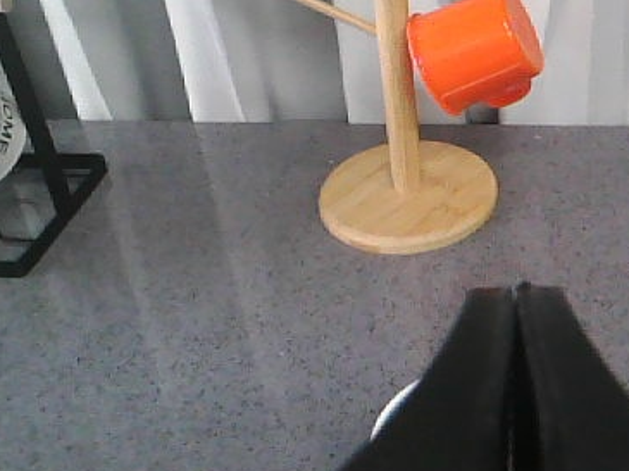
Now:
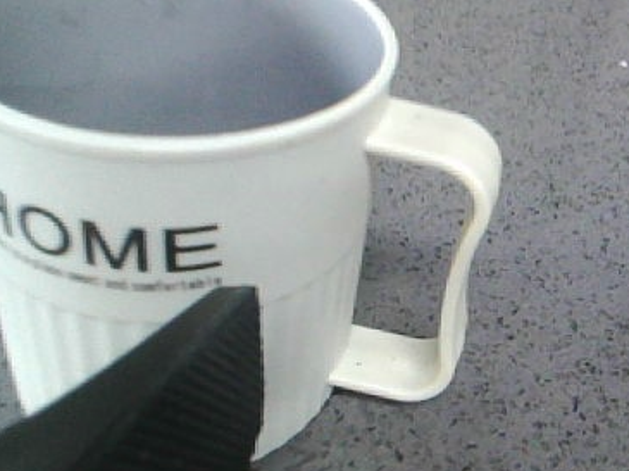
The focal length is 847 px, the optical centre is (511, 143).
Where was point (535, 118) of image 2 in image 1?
out of view
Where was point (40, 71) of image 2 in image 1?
hidden
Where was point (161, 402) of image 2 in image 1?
on the gripper
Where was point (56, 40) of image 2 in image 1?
hidden
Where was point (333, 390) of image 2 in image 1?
out of view
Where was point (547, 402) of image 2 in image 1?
out of view
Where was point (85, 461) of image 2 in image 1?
on the gripper
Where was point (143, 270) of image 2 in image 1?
out of view
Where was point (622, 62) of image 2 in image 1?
out of view
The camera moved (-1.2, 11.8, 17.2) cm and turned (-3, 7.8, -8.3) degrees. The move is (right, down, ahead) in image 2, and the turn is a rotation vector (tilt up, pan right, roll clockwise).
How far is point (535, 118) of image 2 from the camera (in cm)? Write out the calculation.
In image 1: out of view, so can't triangulate
Depth by eye ≈ 34.0 cm
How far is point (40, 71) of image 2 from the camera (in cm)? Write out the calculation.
In image 1: hidden, so can't triangulate
Depth by eye ≈ 18.6 cm
